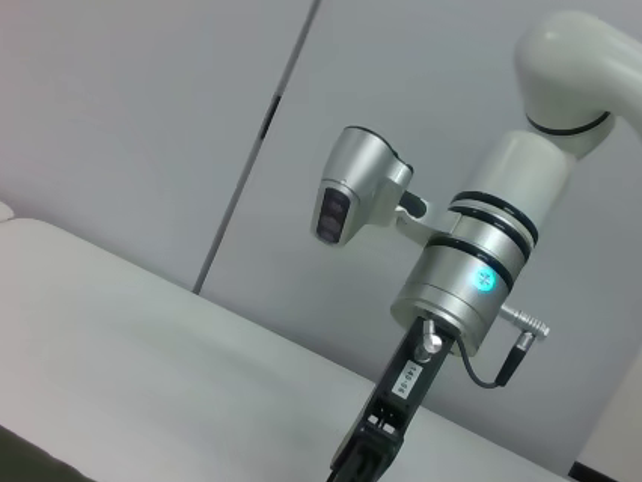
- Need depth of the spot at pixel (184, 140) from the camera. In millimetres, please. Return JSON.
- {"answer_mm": 833}
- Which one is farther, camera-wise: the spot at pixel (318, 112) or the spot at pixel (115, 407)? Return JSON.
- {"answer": "spot at pixel (318, 112)"}
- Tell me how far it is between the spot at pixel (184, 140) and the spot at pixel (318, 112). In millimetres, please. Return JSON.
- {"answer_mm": 126}
